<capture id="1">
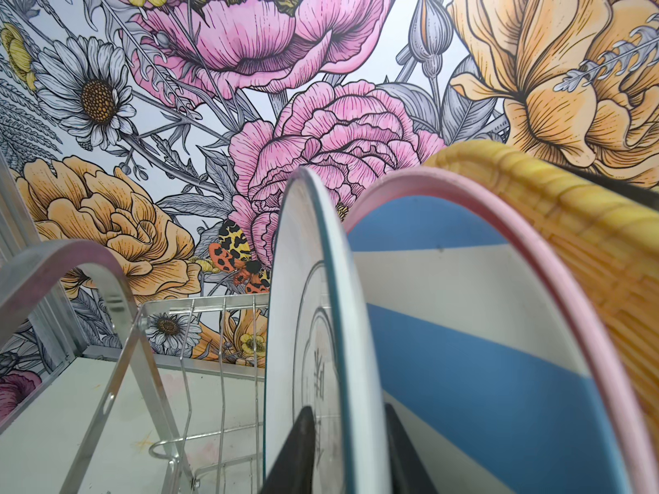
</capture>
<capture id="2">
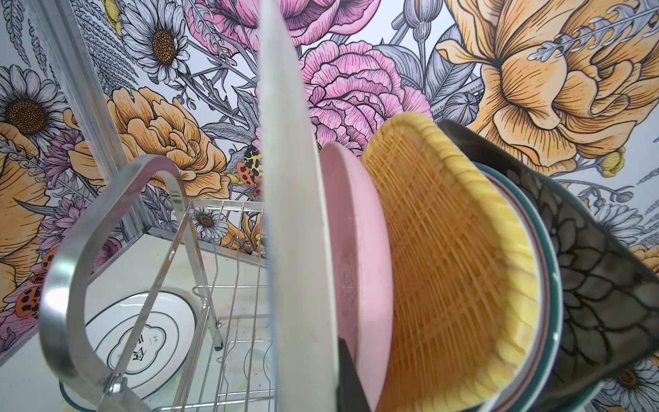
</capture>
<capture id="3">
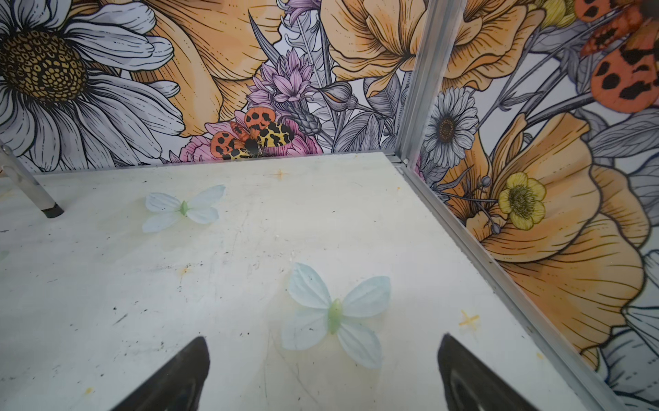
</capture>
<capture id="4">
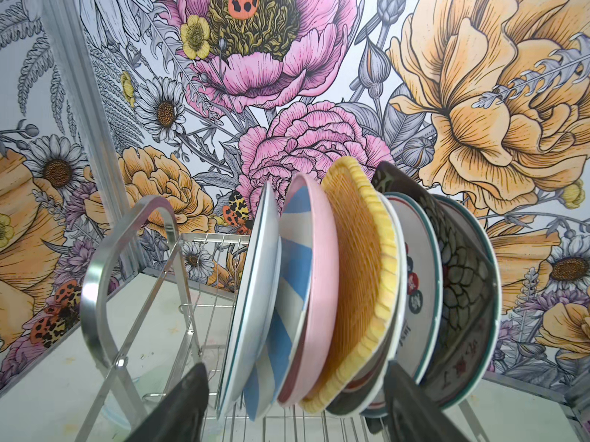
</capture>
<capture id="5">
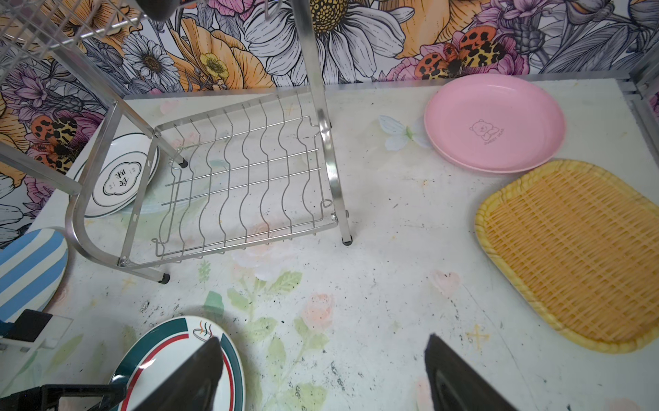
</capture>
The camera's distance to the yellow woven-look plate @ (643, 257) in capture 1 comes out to 7.6 cm.
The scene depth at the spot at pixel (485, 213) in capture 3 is 33.5 cm.
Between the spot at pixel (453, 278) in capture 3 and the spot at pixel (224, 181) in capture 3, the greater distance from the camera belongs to the spot at pixel (224, 181) in capture 3.
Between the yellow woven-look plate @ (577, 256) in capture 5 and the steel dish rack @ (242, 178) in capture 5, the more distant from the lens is the steel dish rack.
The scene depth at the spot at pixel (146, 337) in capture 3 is 19.2 cm.
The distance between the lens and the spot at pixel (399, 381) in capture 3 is 17.6 cm.
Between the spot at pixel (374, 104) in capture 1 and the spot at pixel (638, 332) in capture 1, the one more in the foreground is the spot at pixel (638, 332) in capture 1.
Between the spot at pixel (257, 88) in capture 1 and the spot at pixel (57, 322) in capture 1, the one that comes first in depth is the spot at pixel (257, 88) in capture 1.
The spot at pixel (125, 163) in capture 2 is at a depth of 55.2 cm.
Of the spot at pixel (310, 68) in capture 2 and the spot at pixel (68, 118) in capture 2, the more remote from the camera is the spot at pixel (68, 118) in capture 2.
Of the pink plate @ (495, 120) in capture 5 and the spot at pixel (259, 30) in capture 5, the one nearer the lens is the pink plate @ (495, 120) in capture 5.
